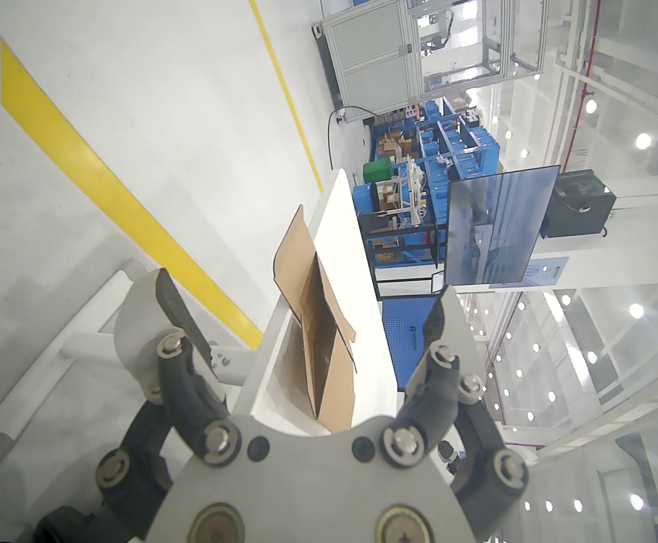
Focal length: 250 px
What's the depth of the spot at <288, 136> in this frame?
162 cm
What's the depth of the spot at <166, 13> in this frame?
77 cm
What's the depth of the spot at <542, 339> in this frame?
487 cm
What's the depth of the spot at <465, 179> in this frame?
192 cm
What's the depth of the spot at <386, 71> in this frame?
242 cm
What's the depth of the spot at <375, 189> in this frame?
338 cm
